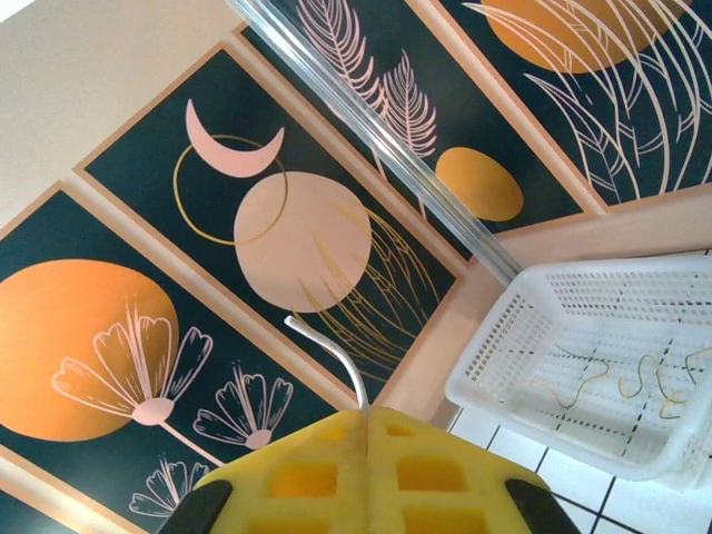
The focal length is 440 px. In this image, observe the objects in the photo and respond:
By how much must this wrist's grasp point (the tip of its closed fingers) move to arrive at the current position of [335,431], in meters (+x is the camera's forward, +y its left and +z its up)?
(-0.012, 0.006, 0.005)

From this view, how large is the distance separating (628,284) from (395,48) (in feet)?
1.564

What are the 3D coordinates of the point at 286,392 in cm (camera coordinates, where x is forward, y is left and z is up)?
(74.5, 11.7, -20.4)

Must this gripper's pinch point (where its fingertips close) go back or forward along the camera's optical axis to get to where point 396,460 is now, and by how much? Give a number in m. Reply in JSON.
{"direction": "back", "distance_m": 0.023}

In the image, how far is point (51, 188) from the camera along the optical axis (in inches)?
24.65

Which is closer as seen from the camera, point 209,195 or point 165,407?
point 165,407

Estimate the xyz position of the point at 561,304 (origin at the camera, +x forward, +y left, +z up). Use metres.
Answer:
(0.719, -0.338, -0.054)

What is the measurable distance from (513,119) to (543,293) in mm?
281

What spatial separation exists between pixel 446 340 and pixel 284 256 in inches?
14.40

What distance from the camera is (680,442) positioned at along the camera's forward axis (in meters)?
0.371

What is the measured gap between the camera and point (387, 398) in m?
0.818

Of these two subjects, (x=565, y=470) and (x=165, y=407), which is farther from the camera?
(x=165, y=407)

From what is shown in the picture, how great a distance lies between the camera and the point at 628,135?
55.4cm

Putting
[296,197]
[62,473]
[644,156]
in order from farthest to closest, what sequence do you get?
1. [296,197]
2. [62,473]
3. [644,156]

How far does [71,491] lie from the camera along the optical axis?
1.996 feet

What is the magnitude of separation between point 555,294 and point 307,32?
60.8 centimetres

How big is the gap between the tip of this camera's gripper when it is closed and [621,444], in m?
0.551

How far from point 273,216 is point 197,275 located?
0.528ft

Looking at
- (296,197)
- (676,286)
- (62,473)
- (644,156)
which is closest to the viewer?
(676,286)

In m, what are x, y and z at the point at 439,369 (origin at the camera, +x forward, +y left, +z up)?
(0.867, -0.166, -0.194)

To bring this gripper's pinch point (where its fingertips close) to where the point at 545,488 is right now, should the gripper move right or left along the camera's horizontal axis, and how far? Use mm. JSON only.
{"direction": "right", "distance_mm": 25}

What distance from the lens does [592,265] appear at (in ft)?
2.012

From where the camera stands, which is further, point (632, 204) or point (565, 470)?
point (632, 204)

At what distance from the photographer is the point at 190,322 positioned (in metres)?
0.692

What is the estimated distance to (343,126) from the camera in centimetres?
82.6

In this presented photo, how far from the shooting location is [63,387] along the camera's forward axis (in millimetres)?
614

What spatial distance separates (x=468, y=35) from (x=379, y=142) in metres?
0.286
